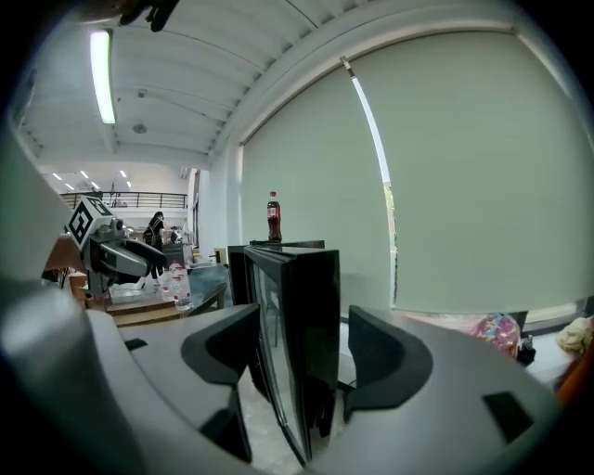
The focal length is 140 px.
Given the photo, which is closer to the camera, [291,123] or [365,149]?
[365,149]

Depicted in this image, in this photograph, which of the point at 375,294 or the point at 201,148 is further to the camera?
the point at 201,148

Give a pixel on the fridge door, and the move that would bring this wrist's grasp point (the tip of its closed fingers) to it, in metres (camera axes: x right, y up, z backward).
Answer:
[312,297], offset (0.014, 0.014, 0.019)

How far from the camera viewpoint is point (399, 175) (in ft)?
2.091

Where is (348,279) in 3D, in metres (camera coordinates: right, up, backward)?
(0.315, -0.281, -0.886)

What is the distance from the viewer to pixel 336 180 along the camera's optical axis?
0.899 m

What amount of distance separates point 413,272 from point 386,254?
0.178 metres

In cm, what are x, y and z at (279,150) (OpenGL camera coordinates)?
(-21.4, 87.0, -126.3)

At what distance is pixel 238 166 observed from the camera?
5.992ft

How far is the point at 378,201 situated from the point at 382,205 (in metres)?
0.035

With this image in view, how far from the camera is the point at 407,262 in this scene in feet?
2.109

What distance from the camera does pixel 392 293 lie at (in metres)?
0.700

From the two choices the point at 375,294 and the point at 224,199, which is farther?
the point at 224,199

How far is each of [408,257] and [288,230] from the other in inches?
36.46

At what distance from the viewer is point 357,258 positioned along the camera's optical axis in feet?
2.752

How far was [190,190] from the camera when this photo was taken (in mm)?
4987

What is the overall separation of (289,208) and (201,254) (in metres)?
3.129

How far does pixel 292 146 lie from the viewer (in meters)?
1.143
